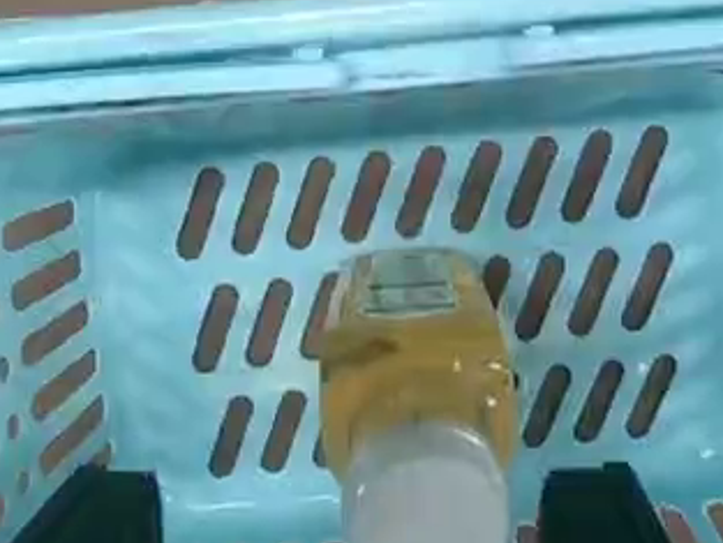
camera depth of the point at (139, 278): 0.36 m
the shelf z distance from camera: Not found
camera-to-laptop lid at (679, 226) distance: Laptop lid not found
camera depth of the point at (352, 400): 0.25 m
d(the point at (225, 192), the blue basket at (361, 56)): 0.18 m
